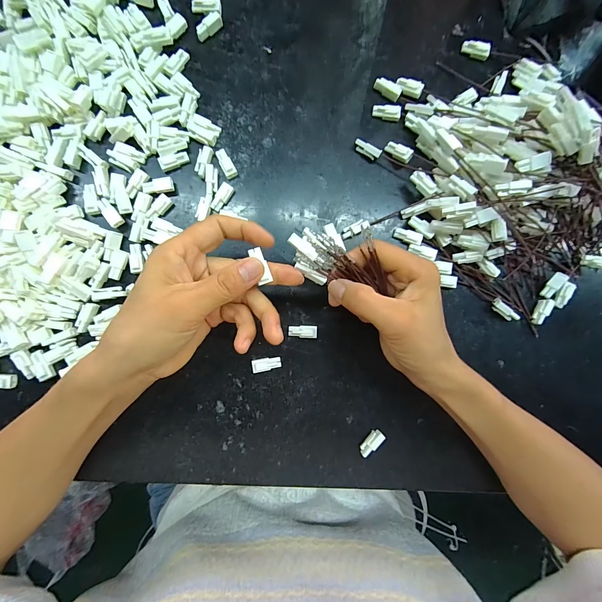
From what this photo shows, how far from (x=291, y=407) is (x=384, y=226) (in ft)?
0.609

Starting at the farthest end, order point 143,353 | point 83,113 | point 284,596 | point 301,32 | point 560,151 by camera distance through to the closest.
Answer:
point 301,32
point 83,113
point 560,151
point 284,596
point 143,353

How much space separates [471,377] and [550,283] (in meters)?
0.143

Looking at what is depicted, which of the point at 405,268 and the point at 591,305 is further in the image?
the point at 591,305

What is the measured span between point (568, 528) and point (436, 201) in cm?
28.0

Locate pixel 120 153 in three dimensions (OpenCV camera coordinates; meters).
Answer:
(-0.153, -0.125, 0.256)

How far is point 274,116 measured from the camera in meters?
0.275

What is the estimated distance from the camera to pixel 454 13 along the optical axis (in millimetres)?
292

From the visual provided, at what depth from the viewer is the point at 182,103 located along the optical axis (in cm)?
26.1

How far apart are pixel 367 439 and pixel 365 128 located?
0.934 feet

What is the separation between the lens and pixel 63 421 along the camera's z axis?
0.194 metres

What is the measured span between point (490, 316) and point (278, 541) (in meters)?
0.269

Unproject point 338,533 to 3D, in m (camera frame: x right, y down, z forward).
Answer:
(0.032, 0.198, 0.258)

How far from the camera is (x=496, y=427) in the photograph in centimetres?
22.8

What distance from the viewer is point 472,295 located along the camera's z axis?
0.285 meters

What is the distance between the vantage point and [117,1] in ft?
0.863

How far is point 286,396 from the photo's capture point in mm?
270

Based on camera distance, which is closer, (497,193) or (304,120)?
(497,193)

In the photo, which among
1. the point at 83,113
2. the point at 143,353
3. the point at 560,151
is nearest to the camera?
the point at 143,353

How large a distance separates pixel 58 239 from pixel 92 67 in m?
0.147

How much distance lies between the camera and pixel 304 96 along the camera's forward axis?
27.9 centimetres

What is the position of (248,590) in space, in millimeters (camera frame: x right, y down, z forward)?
(-35, 191, 199)

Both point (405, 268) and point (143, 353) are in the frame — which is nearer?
point (143, 353)
